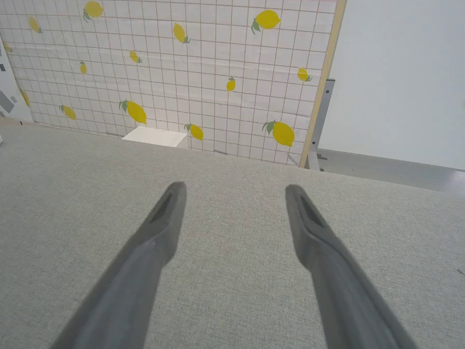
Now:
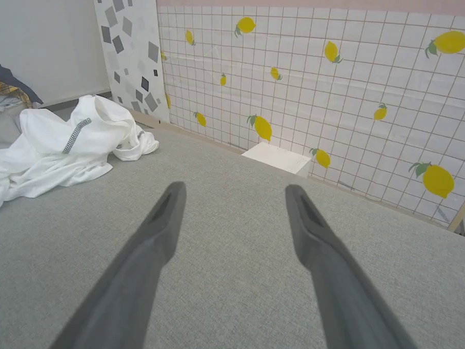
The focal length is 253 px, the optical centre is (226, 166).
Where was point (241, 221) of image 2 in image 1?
[88, 187]
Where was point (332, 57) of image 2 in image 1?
[181, 38]
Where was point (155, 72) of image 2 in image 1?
[1, 67]
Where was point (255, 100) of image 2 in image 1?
[122, 85]
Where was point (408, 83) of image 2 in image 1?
[245, 57]
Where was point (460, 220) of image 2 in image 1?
[305, 161]
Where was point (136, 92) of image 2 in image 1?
out of view
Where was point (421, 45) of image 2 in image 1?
[247, 24]
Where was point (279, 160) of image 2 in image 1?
[156, 140]
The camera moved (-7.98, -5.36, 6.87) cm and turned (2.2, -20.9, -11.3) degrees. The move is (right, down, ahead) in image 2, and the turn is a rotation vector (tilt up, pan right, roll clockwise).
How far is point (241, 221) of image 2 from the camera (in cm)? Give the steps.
Same point in image 1: (88, 187)
Lens distortion: small
Without the rotation = (88, 187) rotated by (-2.2, 20.9, 11.3) degrees = (189, 178)
Disparity in x = 189 - 241 = -52 px
Pixels from centre = 189 - 226 = -37 px
Depth = (focal length * move right - pixels from centre * move ahead) / disparity = (253 * (-7.98) - (-37) * 6.87) / (-52) = (-2018.94 - (-254.19)) / (-52) = -1764.75 / (-52) = 33.9 cm
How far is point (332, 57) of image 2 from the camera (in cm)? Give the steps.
Same point in image 1: (181, 38)
Lens distortion: small
Without the rotation = (181, 38) rotated by (-2.2, 20.9, 11.3) degrees = (299, 50)
Disparity in x = 299 - 332 = -33 px
Pixels from centre = 299 - 226 = 73 px
Depth = (focal length * move right - pixels from centre * move ahead) / disparity = (253 * (-7.98) - 73 * 6.87) / (-33) = (-2018.94 - 501.51) / (-33) = -2520.45 / (-33) = 76.4 cm
